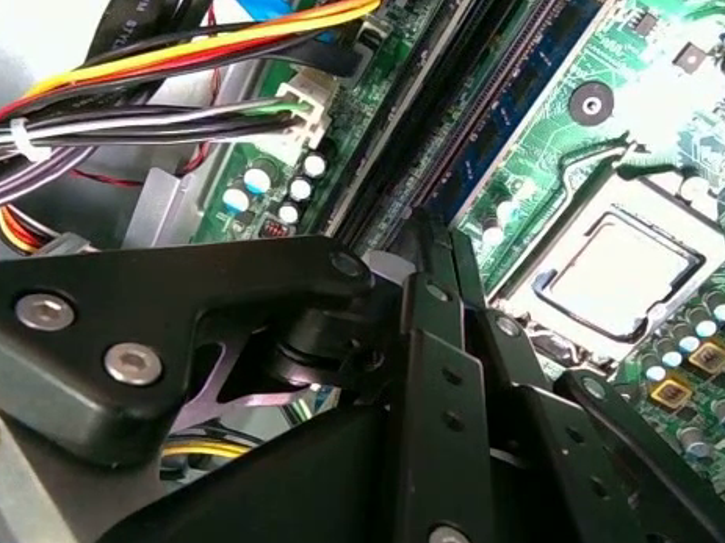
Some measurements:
Question: Please report the distance between the lens and point (127, 115). Use cm.
Answer: About 13.2 centimetres.

Question: For point (259, 248) and point (282, 50), whose distance to the camera is larger?
Answer: Point (282, 50).

Question: Camera distance of point (282, 495)? Use cm.
Answer: About 6.9 centimetres.

Question: Need the closer of point (288, 152) and point (323, 33) to the camera.
Answer: Point (323, 33).

Question: How far is point (290, 251) from where the picture was taken? Use cm.
Answer: About 11.0 centimetres.

